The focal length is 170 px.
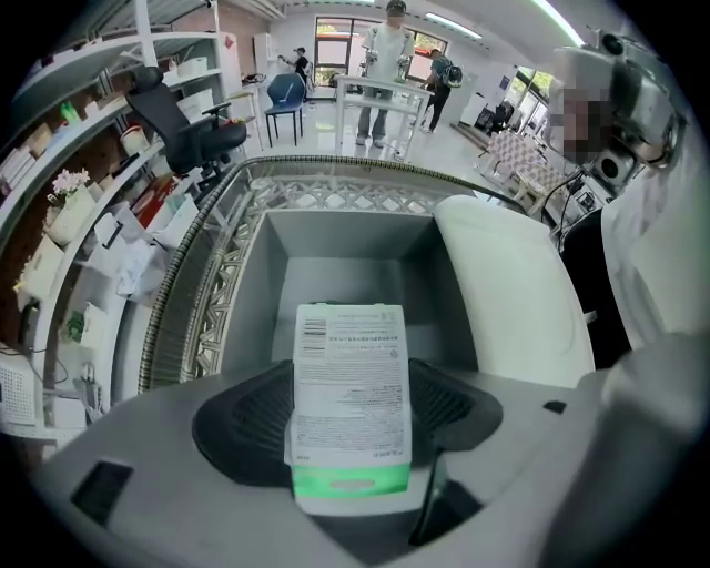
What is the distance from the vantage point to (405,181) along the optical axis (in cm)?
26.0

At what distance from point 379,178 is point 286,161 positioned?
0.161m

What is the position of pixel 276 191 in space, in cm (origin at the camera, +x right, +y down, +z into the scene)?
(-11.4, -13.6, 22.2)

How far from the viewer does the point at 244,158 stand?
1355 millimetres

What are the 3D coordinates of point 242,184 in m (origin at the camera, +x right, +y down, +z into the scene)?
(-0.177, -0.156, 0.219)

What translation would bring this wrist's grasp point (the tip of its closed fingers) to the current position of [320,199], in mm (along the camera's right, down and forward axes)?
(-55, -173, 116)

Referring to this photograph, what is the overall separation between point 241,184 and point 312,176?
11.7 centimetres

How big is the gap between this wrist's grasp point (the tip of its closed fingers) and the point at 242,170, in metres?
0.325

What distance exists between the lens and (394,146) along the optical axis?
70.89 inches

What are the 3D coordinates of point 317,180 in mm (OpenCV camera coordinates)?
(-55, -163, 242)

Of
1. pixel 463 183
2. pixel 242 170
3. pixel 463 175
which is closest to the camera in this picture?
pixel 242 170

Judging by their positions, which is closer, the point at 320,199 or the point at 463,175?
the point at 320,199

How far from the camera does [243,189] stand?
0.220 m

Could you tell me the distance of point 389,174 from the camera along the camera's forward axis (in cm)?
25.7

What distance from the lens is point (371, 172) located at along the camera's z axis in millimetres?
254

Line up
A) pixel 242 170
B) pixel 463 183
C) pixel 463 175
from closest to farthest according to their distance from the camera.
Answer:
1. pixel 242 170
2. pixel 463 183
3. pixel 463 175

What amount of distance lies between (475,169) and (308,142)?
2.463 meters

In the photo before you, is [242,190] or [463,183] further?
[463,183]

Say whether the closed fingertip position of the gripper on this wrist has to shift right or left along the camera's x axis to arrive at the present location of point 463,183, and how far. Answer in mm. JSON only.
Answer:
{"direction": "right", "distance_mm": 213}

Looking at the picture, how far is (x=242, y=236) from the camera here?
18.2 cm

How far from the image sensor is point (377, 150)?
66.69 inches

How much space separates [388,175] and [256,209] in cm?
21.8

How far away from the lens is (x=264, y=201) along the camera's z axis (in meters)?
0.212

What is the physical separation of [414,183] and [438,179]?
0.182ft

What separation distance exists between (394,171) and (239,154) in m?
2.036
